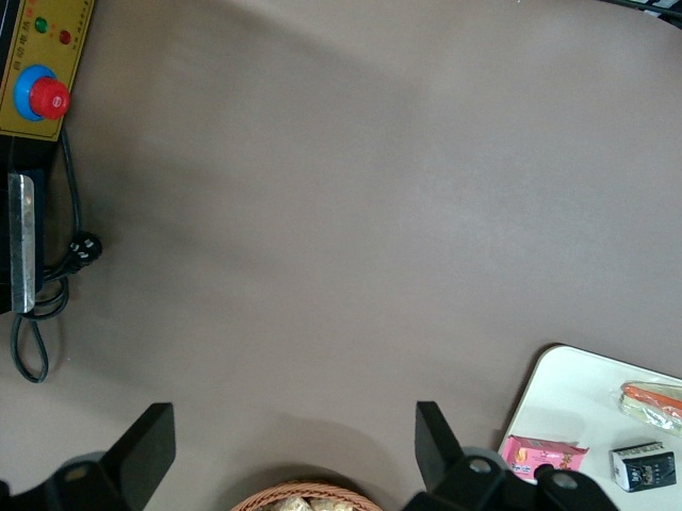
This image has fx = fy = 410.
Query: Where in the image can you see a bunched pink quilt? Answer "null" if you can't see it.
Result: null
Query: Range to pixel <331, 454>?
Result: 581 mm.
